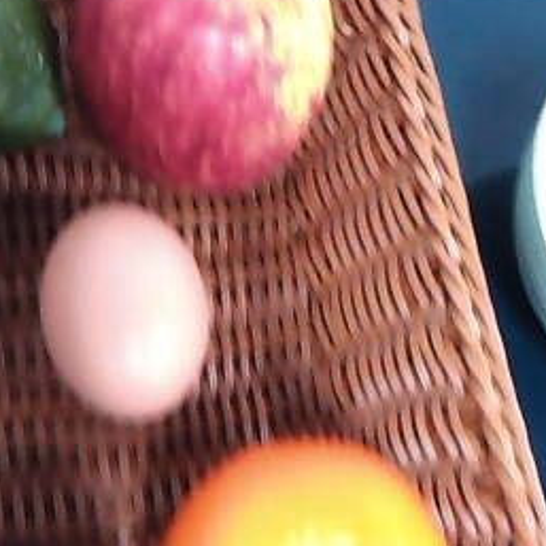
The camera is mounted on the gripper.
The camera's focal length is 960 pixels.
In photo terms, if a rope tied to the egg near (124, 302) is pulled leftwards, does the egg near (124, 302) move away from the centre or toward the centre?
Away from the centre

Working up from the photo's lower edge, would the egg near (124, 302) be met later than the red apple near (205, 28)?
No

